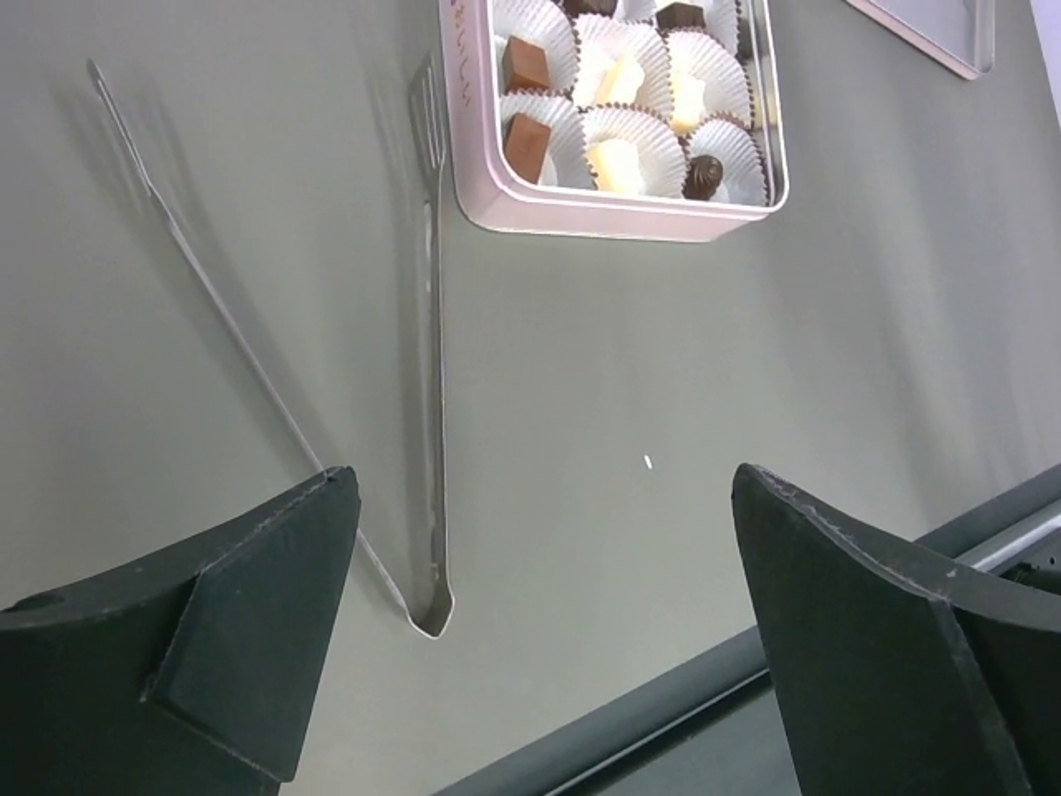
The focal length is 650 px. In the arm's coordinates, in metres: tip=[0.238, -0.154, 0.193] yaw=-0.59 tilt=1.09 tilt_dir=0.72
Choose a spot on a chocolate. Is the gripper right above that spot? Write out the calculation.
Chocolate: pixel (705, 169)
Spot straight below the gripper: (381, 494)
Error right in the picture: about 0.180 m
Error up in the picture: about 0.194 m
Picture right, in the arm's axes = (cos(yaw), sin(yaw)) = (cos(-0.59), sin(-0.59)) = (0.831, -0.556)
Picture up, in the arm's axes = (-sin(yaw), cos(yaw)) = (0.556, 0.831)
Move = error right * picture right + error up * picture up = 0.180 * (0.831, -0.556) + 0.194 * (0.556, 0.831) = (0.257, 0.061) m
New position = tip + move = (0.238, -0.154) + (0.257, 0.061) = (0.495, -0.093) m
Distance to move = sqrt(0.257^2 + 0.061^2) = 0.264 m
Lined up (within 0.02 m)? 0.264 >= 0.02, so no
